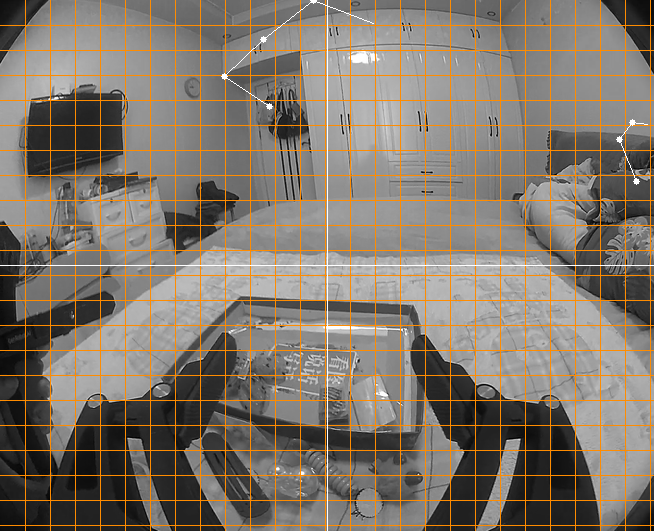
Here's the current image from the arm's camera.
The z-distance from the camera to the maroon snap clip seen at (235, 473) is 6.8in.
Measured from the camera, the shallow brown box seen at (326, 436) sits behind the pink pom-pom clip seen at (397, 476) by 2.1in.
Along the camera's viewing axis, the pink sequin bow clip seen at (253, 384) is 10.9in out.
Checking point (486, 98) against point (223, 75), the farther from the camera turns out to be point (223, 75).
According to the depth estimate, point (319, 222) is 44.1in from the camera.
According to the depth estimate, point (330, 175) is 104.5in from the camera.
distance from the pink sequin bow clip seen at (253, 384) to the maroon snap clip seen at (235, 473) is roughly 4.6in
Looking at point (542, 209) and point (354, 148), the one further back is point (354, 148).
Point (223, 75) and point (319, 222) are 108.7in apart.
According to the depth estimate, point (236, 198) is 94.6in from the camera.
